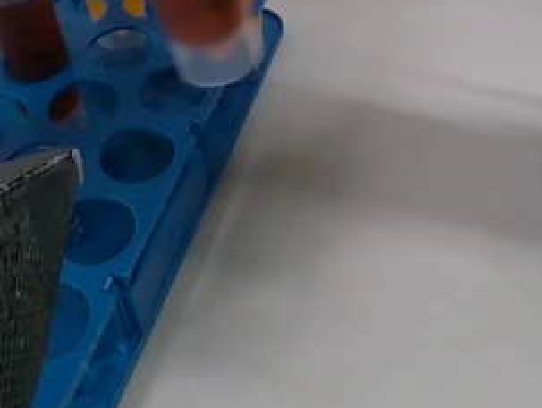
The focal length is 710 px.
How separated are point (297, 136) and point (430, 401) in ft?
0.420

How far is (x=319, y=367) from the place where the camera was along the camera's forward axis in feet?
0.855

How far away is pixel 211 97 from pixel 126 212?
59 millimetres

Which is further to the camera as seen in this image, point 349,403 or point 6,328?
point 349,403

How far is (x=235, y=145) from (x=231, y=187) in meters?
0.023

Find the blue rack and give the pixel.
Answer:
(70, 263)

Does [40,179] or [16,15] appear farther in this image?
[16,15]

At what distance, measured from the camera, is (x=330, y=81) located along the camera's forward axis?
346 mm

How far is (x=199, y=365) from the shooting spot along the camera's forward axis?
0.261 m

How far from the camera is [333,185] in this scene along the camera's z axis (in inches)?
12.15

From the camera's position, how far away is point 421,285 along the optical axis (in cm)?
28.0

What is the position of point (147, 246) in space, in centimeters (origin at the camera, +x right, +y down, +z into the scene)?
(-4.1, 1.4, 24.4)

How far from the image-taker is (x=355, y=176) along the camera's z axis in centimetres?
31.1

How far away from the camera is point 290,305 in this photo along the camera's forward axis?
27.5 cm

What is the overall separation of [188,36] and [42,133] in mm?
70

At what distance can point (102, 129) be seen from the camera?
270 mm

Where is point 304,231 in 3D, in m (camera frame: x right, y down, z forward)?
(0.014, 0.011, 0.294)

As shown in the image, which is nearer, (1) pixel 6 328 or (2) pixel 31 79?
(1) pixel 6 328
